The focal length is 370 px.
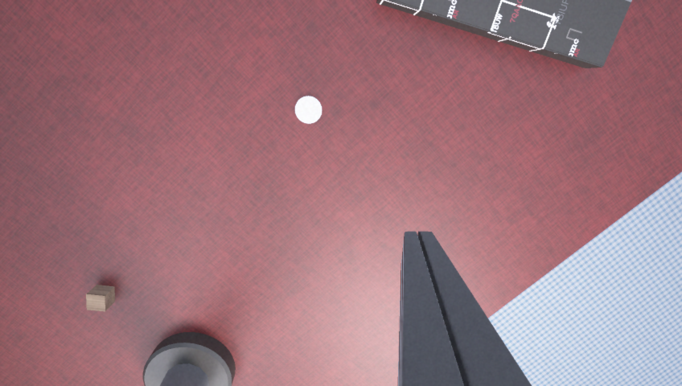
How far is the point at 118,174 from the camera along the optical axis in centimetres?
33.9

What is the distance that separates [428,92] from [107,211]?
1.036 ft

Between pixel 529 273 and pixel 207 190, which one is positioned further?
pixel 529 273

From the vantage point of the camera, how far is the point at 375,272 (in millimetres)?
378

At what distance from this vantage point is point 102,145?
331 millimetres

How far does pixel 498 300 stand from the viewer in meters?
0.39

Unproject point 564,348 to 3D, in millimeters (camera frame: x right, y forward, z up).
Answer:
(845, 1401, -587)

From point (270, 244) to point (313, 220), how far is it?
49mm

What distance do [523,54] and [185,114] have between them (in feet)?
0.99

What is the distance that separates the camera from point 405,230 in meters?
0.37

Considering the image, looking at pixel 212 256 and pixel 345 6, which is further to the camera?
pixel 212 256

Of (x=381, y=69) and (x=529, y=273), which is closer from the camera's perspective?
(x=381, y=69)

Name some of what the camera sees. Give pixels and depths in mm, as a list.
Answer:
- coin (308, 109): 329 mm
- block (100, 297): 354 mm

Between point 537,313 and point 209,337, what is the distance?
131.9cm

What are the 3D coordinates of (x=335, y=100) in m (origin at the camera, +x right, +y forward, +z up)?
(-0.005, 0.329, 0.082)

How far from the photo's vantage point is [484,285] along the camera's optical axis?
1.273 ft

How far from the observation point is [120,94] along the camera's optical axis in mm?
320

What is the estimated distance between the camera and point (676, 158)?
0.36 meters
